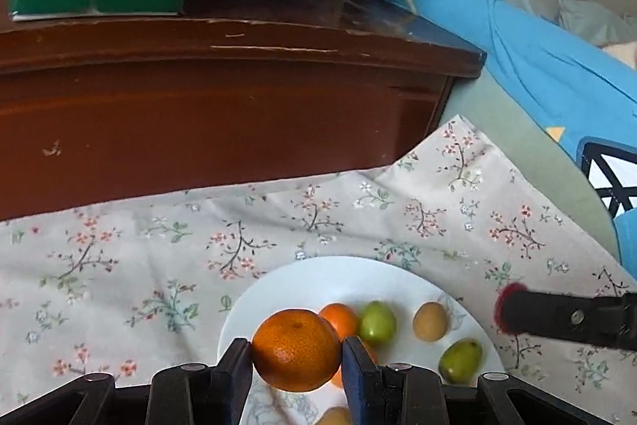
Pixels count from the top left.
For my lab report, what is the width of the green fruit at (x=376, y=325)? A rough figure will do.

0.03 m

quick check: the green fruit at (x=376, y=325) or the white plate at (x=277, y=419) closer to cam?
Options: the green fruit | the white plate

the white plate

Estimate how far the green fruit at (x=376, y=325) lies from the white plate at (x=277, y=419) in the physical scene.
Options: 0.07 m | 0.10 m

0.10 m

